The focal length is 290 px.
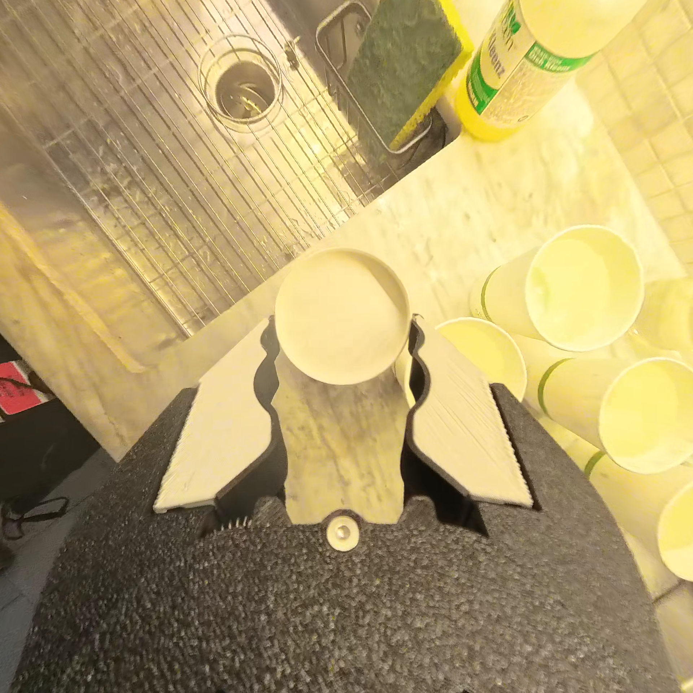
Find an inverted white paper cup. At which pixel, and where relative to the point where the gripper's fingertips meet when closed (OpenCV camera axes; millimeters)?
(341, 317), offset (-2, 1, -19)

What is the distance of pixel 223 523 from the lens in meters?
0.063

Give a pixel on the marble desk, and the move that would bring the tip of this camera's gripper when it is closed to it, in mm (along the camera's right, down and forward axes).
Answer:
(468, 224), offset (128, -113, 153)

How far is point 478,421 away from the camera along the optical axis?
0.079 metres

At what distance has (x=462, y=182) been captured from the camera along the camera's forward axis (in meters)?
0.301

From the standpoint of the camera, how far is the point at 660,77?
0.812 ft

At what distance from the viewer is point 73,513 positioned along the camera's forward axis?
1.167 meters

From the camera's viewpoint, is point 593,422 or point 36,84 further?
point 36,84

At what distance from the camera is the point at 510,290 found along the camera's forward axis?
0.226 m

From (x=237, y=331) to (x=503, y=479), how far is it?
0.930 ft

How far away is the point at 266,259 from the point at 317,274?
1.207 feet

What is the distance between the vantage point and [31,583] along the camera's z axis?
117.6 cm

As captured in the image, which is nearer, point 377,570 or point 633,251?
point 377,570

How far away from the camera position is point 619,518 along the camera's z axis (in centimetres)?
26.5

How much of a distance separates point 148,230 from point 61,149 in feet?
0.523

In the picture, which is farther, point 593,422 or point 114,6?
point 114,6

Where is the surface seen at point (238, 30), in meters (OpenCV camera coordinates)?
(-0.161, -0.470, 0.432)

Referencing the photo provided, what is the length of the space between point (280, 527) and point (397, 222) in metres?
0.303

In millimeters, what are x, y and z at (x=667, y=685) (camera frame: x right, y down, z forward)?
(44, 47, 40)
